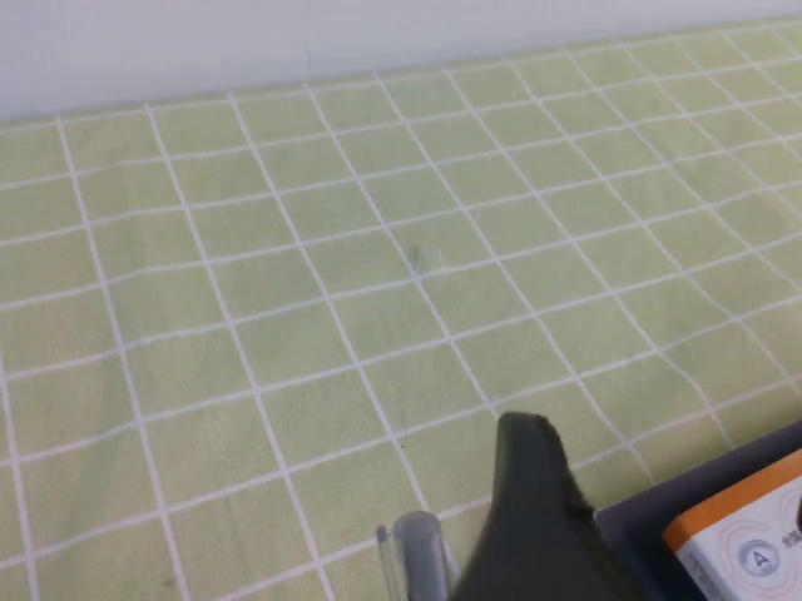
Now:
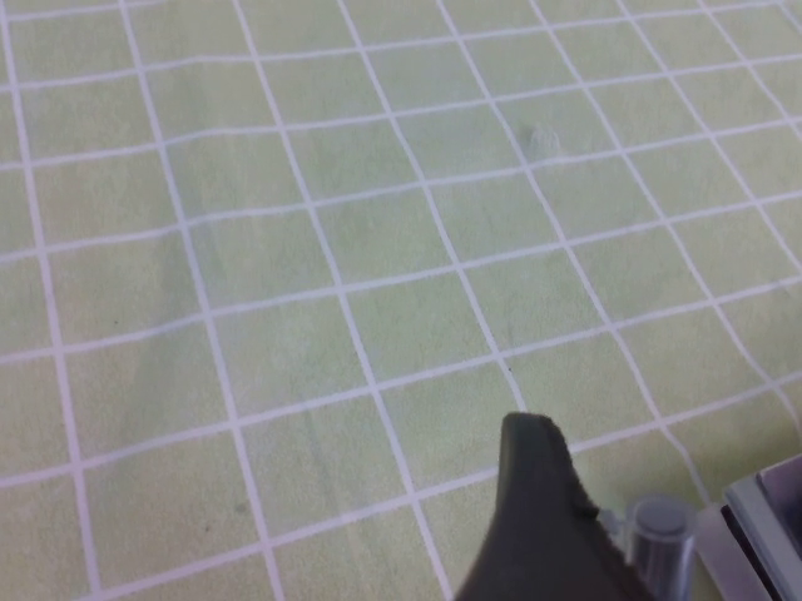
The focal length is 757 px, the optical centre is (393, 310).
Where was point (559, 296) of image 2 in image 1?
[444, 382]
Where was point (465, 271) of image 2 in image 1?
[364, 367]
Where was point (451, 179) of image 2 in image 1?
[352, 293]
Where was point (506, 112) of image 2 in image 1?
[398, 234]
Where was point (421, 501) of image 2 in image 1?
[325, 565]
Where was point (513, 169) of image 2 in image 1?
[404, 280]
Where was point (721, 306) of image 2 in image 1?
[583, 380]
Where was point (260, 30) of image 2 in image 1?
[189, 184]
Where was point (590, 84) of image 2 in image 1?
[469, 207]
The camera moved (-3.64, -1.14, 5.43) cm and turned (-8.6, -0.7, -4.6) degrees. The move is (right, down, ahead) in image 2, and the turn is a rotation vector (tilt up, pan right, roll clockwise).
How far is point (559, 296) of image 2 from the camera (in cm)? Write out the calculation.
Same point in image 1: (444, 382)
Lens distortion: small
Corrected for the turn = (444, 382) rotated by (8.6, 0.7, 4.6) degrees = (452, 272)
Disparity in x = 452 - 559 = -107 px
Pixels from centre = 452 - 393 = 59 px
Depth = (focal length × move right - pixels from centre × move ahead) / disparity = (757 × (-3.64) - 59 × 5.43) / (-107) = (-2755.48 - 320.37) / (-107) = -3075.85 / (-107) = 28.7 cm
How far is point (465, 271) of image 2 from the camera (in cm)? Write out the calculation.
Same point in image 1: (364, 367)
Lens distortion: small
Corrected for the turn = (364, 367) rotated by (8.6, 0.7, 4.6) degrees = (373, 251)
Disparity in x = 373 - 465 = -92 px
Pixels from centre = 373 - 393 = -20 px
Depth = (focal length × move right - pixels from centre × move ahead) / disparity = (757 × (-3.64) - (-20) × 5.43) / (-92) = (-2755.48 - (-108.6)) / (-92) = -2646.88 / (-92) = 28.8 cm
